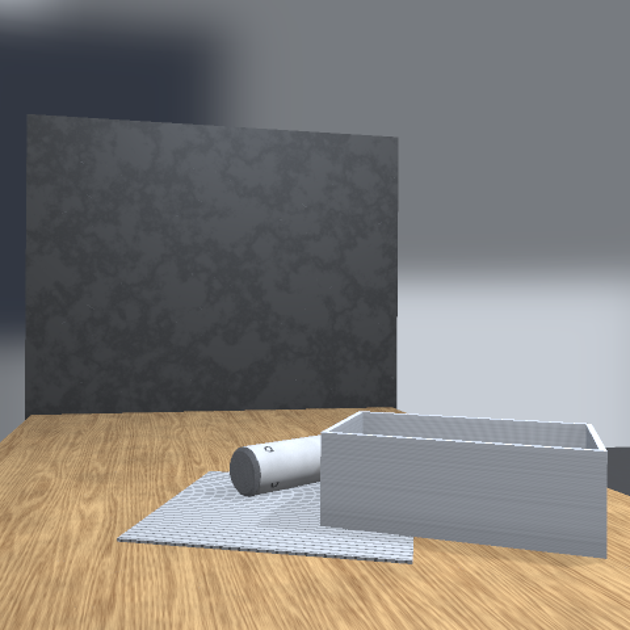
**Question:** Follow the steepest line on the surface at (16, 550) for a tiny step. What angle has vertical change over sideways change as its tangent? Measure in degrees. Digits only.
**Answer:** 0

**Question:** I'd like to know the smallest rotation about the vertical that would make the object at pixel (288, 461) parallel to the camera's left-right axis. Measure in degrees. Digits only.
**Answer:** 43

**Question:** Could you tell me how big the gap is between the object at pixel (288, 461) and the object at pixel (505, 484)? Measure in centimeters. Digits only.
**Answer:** 2.5

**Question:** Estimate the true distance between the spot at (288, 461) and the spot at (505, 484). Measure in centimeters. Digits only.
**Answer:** 24.6

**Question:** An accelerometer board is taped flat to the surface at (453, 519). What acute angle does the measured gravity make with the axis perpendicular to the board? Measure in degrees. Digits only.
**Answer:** 90

